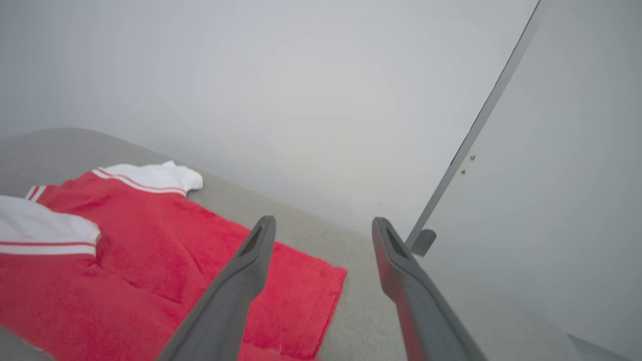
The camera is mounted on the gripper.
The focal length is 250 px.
pixel (176, 125) or pixel (246, 100) nearer to camera -> pixel (246, 100)
How far does pixel (176, 125) sit from pixel (570, 88)? Report lengths in cm. -> 90.6
If I drew a straight line from pixel (246, 100) to pixel (260, 157), how long would it be? Report lengths in cm. -> 14.8
What is the depth value of pixel (577, 300)? Report lengths in cm. -> 63.9
